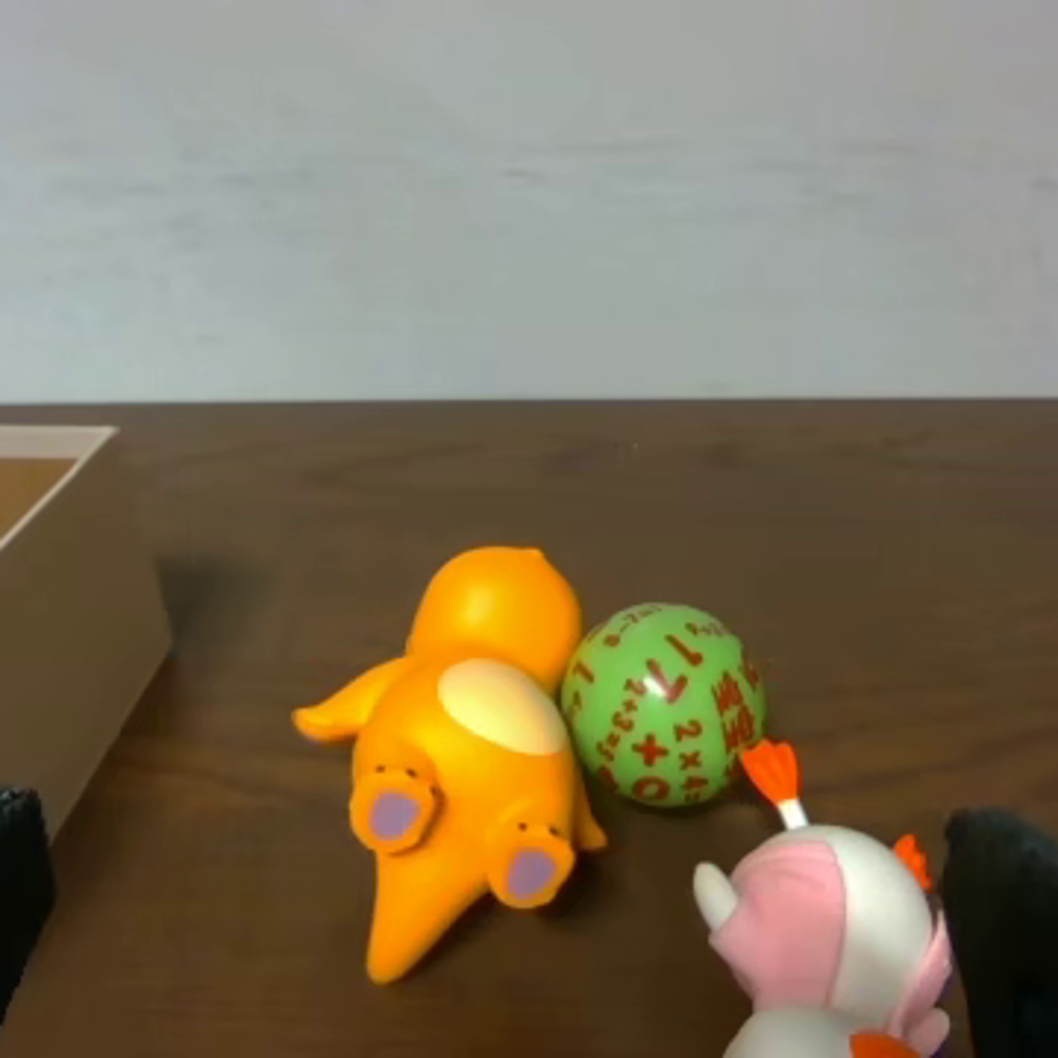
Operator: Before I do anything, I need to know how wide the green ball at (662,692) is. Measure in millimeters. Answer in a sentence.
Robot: The green ball at (662,692) measures 58 millimeters across.
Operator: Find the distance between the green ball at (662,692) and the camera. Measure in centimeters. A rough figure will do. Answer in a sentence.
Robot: Measured from the camera, the green ball at (662,692) is 28 centimeters away.
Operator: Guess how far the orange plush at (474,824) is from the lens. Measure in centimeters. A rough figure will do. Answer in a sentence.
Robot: Along the camera's viewing axis, the orange plush at (474,824) is 24 centimeters out.
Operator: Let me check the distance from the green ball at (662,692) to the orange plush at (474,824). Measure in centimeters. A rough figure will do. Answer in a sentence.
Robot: The distance from the green ball at (662,692) to the orange plush at (474,824) is 7 centimeters.
